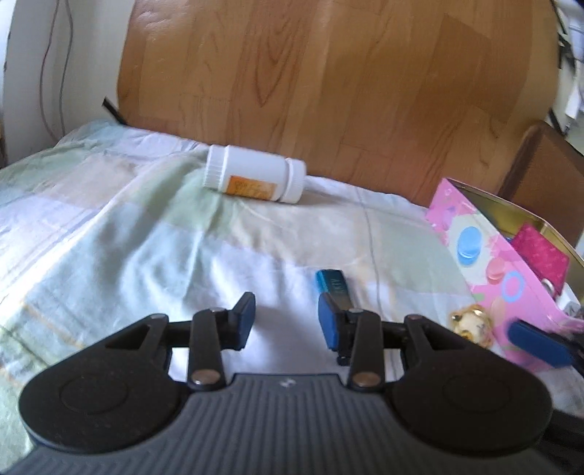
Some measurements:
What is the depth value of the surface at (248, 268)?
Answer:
I'd estimate 0.200 m.
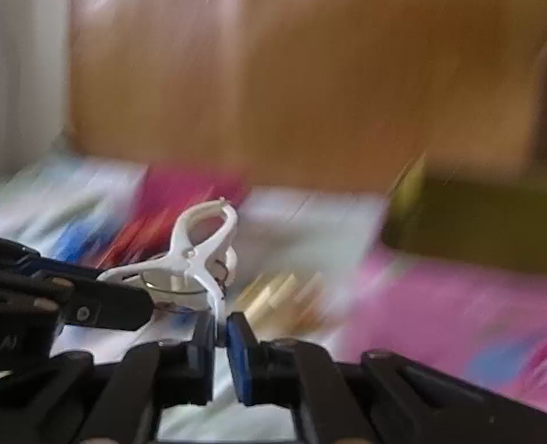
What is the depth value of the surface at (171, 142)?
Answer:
I'd estimate 0.596 m.
